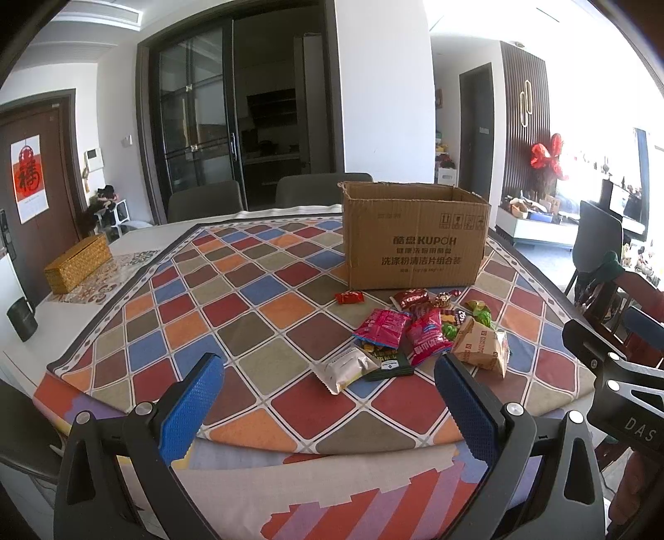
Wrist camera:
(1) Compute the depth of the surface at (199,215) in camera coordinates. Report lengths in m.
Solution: approximately 0.977 meters
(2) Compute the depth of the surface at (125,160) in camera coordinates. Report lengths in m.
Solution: approximately 1.410 meters
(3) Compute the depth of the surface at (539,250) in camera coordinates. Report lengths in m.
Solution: approximately 2.120 meters
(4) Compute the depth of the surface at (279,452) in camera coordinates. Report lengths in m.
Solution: approximately 0.192 meters
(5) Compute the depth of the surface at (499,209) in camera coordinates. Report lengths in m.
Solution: approximately 2.169 meters
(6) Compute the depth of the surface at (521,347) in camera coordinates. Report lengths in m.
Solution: approximately 0.272 meters
